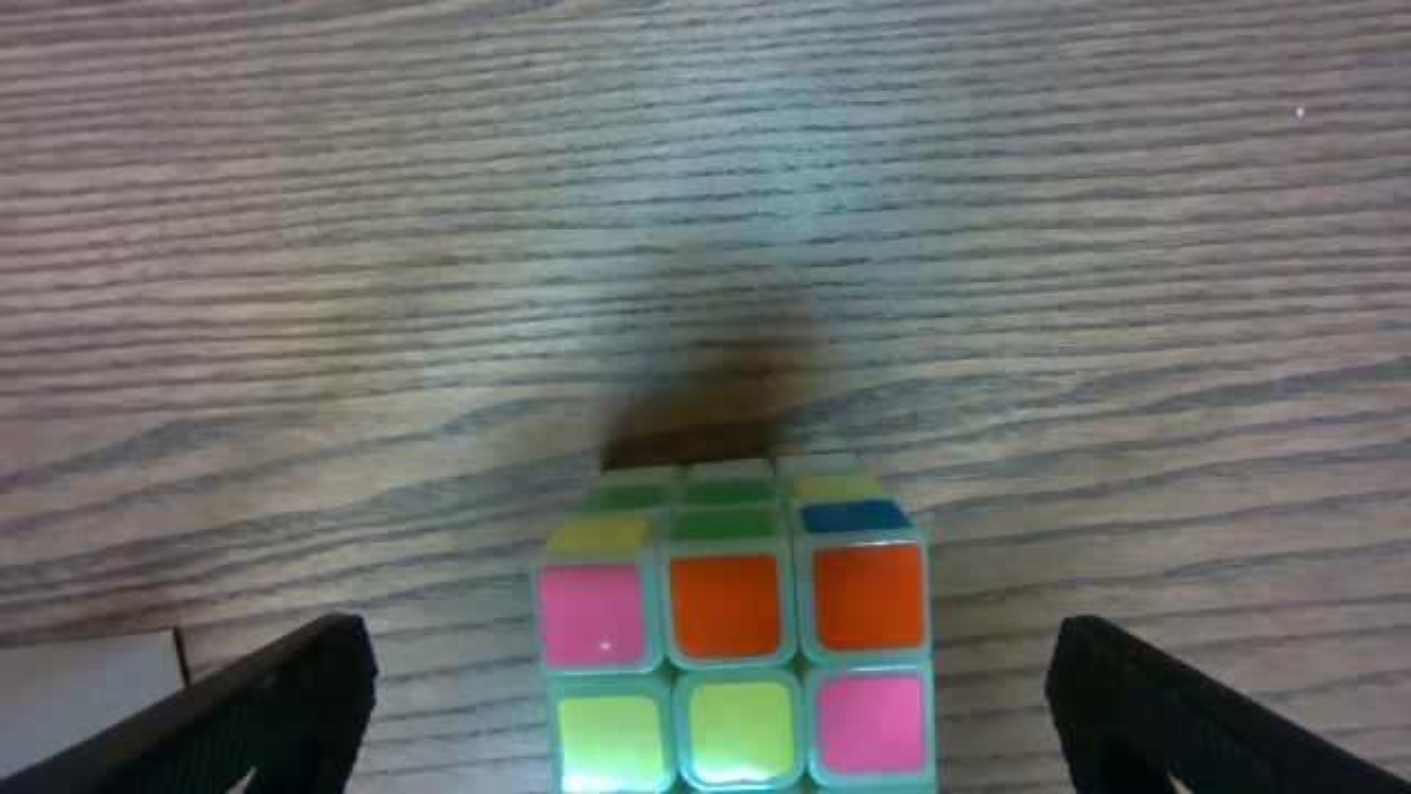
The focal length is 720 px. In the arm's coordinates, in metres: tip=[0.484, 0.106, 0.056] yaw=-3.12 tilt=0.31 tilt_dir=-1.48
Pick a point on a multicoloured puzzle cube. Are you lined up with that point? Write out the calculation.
Multicoloured puzzle cube: pixel (733, 583)
Going straight down, the gripper lands at: (698, 639)
Error right in the image ≈ 0.004 m
Error up in the image ≈ 0.008 m
Image right, in the arm's axes = (cos(yaw), sin(yaw)) = (cos(-3.12), sin(-3.12)) = (-1.000, -0.022)
Image up, in the arm's axes = (-sin(yaw), cos(yaw)) = (0.022, -1.000)
Move = error right · image right + error up · image up = 0.004 · (-1.000, -0.022) + 0.008 · (0.022, -1.000) = (-0.004, -0.008) m
Target = tip + move = (0.484, 0.106) + (-0.004, -0.008) = (0.480, 0.098) m
Distance to move = √((-0.004)² + (-0.008)²) = 0.009 m
Lined up (within 0.02 m)? 0.009 < 0.02, so yes
